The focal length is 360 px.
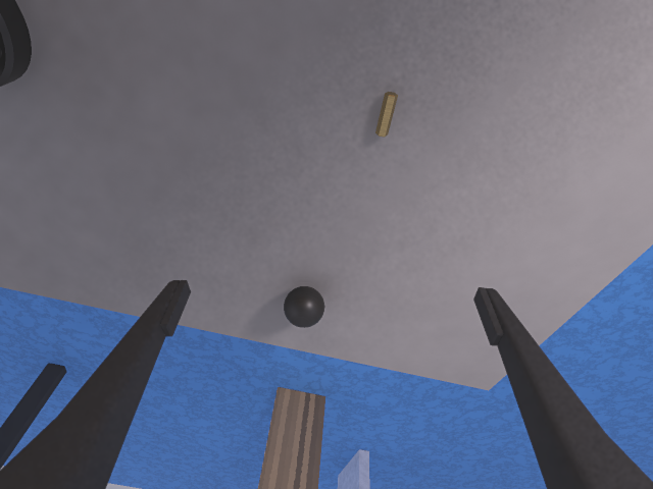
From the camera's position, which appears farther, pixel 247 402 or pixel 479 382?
pixel 247 402

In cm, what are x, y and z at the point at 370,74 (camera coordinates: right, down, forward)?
(3.0, -11.6, 24.9)

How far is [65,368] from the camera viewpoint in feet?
7.16

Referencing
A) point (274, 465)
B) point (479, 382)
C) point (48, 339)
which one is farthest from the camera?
point (48, 339)

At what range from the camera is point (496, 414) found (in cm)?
213.3

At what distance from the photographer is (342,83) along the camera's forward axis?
0.25 metres

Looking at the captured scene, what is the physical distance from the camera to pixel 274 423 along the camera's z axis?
1968mm

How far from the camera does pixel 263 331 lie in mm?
449

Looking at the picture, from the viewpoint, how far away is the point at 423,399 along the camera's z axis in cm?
209.3

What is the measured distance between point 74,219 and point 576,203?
455mm

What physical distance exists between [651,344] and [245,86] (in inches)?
83.02

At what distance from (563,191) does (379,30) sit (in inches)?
7.63

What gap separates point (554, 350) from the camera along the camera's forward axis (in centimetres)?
170.8

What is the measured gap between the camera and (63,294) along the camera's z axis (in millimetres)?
433

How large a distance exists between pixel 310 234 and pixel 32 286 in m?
0.35

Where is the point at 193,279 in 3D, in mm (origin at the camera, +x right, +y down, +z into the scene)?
(-145, 38, 398)

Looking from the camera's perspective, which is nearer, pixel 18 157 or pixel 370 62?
pixel 370 62

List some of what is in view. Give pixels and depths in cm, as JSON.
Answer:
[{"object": "ball", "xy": [304, 307], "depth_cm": 35.8}]
